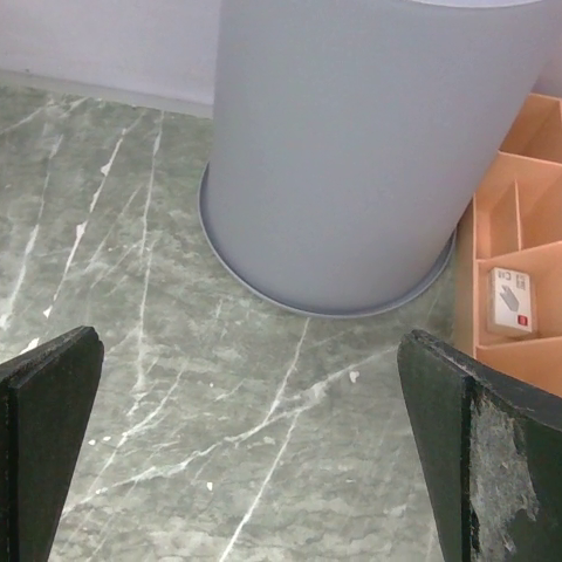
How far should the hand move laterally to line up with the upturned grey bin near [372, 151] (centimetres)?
right 6.5 cm
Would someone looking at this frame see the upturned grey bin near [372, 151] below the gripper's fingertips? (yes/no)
no
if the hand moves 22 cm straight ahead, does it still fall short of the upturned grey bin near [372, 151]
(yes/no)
no
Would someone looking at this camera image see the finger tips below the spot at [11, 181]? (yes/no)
yes
